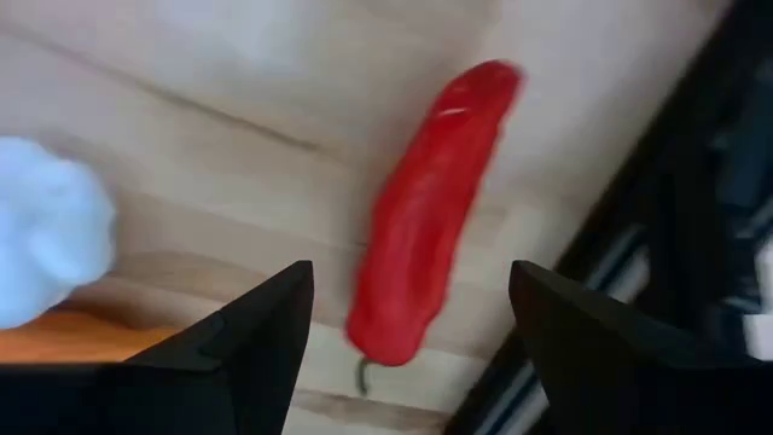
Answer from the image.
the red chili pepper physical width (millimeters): 34
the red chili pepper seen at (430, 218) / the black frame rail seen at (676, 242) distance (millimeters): 92
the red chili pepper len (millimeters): 115
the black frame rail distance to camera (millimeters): 143
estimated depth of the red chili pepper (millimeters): 140
